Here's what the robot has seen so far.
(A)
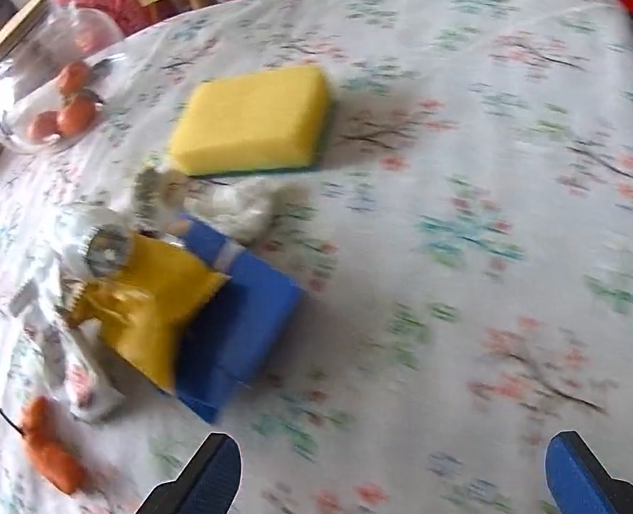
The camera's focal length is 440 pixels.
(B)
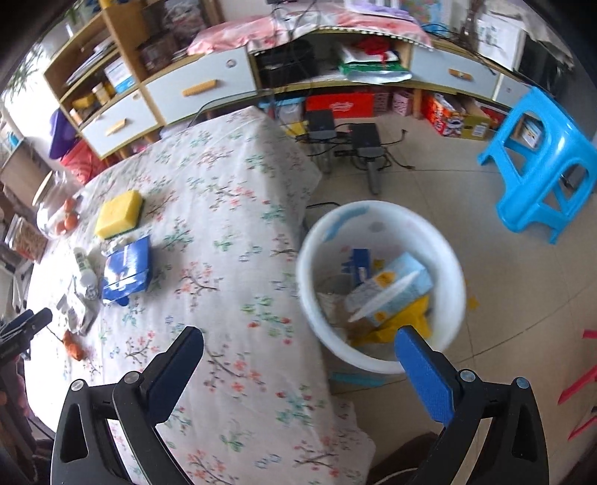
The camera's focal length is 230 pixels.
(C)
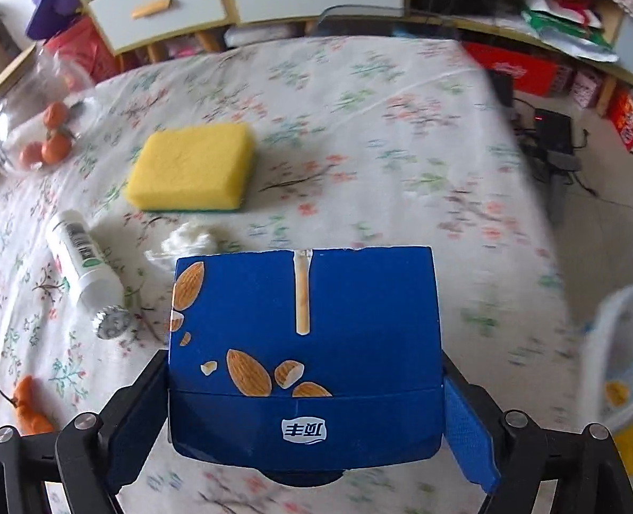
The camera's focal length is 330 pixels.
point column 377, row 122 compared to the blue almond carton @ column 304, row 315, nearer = blue almond carton @ column 304, row 315
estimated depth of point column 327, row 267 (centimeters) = 10.4
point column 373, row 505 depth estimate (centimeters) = 12.7
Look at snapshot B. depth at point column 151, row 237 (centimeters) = 26.2
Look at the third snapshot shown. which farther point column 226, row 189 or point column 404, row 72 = point column 404, row 72
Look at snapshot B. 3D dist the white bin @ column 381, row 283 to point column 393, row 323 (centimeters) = 5.3
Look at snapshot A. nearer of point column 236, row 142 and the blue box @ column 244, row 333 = blue box @ column 244, row 333
